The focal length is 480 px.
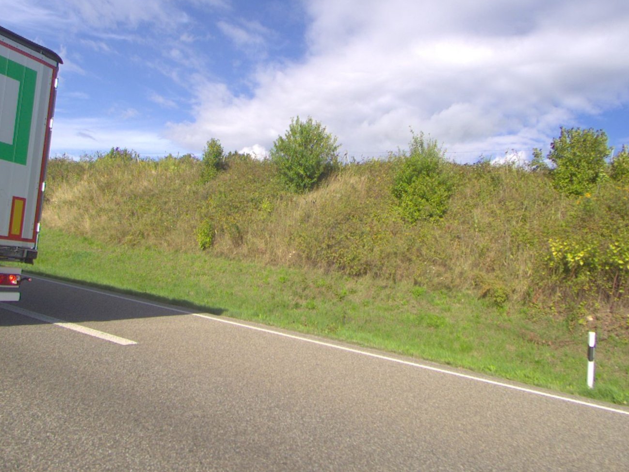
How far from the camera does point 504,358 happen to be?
11.7 metres

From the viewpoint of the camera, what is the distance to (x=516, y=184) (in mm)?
19518

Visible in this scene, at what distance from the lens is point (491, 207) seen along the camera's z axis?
59.3ft

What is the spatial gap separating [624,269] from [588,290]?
972mm

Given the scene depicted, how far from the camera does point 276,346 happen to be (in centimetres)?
842

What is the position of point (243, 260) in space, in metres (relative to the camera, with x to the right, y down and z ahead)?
(-2.81, 0.93, 18.57)

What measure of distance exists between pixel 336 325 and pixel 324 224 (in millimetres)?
5493

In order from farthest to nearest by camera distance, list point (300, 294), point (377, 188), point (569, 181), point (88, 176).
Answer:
point (88, 176) → point (377, 188) → point (569, 181) → point (300, 294)

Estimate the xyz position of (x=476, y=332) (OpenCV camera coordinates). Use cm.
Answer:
(421, 243, 1275)

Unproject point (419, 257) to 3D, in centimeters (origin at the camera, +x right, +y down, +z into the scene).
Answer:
(337, 69, 1585)

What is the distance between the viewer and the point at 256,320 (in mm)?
11827

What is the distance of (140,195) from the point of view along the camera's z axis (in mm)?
24955

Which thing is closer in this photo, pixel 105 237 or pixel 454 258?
pixel 454 258

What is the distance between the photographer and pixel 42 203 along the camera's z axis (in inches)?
272

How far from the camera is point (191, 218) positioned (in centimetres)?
2115

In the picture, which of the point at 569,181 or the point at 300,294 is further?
the point at 569,181

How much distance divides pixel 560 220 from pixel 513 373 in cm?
925

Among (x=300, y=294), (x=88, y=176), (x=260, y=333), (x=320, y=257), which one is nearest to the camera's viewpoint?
(x=260, y=333)

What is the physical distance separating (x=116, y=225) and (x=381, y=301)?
14159 mm

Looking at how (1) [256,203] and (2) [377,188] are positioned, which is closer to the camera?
(2) [377,188]

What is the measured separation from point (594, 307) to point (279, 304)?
8.83m

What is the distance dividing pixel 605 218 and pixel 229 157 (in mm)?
22031

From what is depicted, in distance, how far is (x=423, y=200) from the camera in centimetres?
1838
